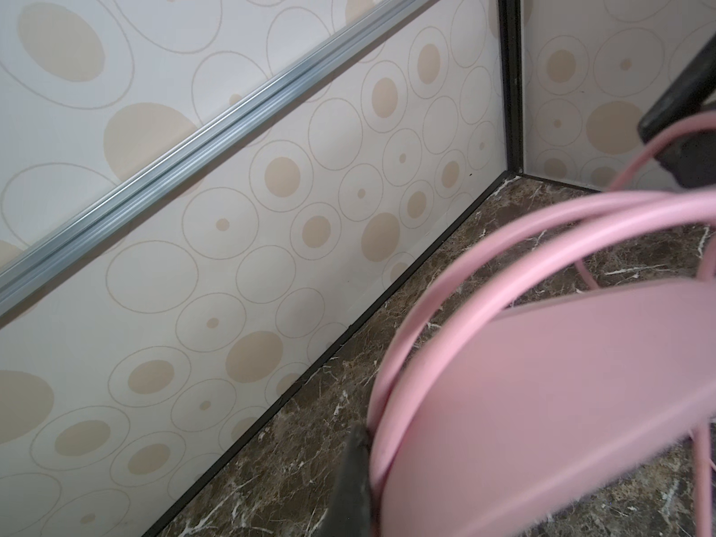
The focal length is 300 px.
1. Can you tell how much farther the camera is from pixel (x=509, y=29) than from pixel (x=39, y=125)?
Around 26.3 cm
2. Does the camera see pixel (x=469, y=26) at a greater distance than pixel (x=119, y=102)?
Yes
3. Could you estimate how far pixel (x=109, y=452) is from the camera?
Around 49.5 cm
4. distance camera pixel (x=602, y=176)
Around 63.7 cm
